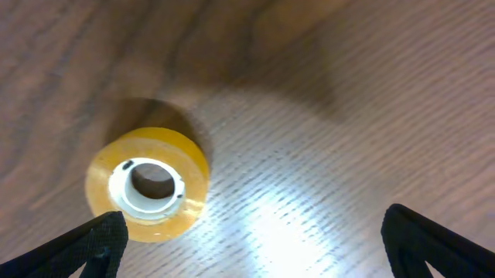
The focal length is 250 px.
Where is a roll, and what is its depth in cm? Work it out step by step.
Pixel: (160, 217)
Edges: (101, 150), (199, 215)
Size in pixels = sqrt((199 - 101)^2 + (215 - 150)^2) = 118 px
Physical size ≈ 5.4 cm
Depth = focal length * physical size / size in pixels = 250 * 5.4 / 118 = 11.4 cm
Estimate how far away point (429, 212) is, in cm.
14.7
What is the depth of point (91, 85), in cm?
12.0
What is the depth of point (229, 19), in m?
0.114
